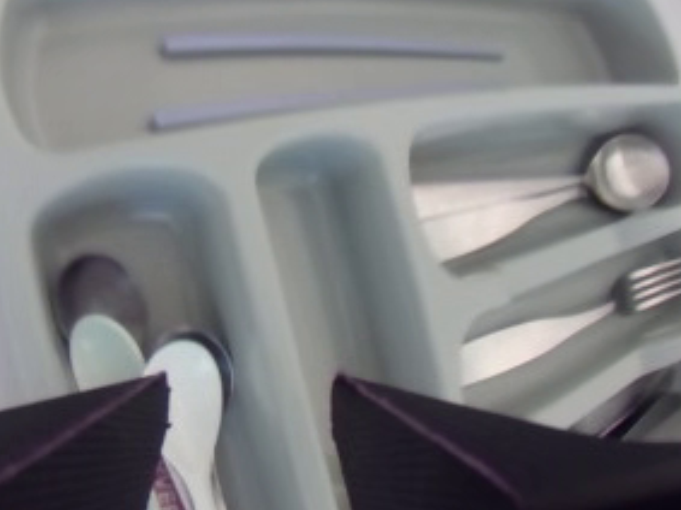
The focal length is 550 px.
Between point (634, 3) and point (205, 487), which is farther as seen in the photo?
point (634, 3)

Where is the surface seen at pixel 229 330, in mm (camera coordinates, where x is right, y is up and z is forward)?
(-31, -21, 149)

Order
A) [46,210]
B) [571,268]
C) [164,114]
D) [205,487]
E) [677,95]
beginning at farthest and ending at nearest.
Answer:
[677,95], [571,268], [164,114], [205,487], [46,210]

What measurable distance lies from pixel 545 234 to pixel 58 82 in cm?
21.7

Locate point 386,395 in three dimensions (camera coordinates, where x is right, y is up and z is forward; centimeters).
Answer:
(1.0, -2.9, 10.9)

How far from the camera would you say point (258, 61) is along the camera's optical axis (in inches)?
7.99

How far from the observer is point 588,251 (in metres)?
0.236

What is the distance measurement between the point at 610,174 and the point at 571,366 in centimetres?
10.3

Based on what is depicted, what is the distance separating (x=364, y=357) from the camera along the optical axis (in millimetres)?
178

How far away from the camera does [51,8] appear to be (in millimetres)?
161

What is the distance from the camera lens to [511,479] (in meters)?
0.061

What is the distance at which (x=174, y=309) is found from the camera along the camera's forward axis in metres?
0.166

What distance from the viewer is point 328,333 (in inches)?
7.21

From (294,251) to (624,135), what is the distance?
0.685ft

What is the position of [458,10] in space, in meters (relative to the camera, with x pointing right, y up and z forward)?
(0.064, 0.124, 0.257)

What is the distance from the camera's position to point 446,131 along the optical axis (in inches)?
7.15

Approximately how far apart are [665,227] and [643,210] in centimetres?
3.5

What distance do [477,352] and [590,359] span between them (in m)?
0.073

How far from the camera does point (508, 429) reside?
82 millimetres

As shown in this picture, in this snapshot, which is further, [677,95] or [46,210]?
[677,95]

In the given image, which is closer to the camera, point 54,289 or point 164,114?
point 54,289

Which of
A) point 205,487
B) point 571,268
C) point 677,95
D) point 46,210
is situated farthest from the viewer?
point 677,95

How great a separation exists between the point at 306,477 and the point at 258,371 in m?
0.033
